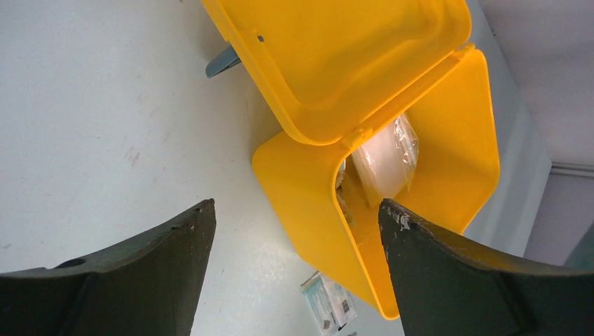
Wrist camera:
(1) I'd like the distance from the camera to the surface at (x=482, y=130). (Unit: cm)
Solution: Approx. 31.5cm.
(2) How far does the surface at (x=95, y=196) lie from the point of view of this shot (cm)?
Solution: Approx. 21.8cm.
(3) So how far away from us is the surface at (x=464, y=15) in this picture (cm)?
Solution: Approx. 26.7cm.
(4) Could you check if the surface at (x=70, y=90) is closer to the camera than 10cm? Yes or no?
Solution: No.
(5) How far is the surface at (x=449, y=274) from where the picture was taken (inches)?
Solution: Approx. 3.1in.
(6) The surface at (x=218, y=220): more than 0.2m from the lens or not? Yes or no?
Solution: Yes.
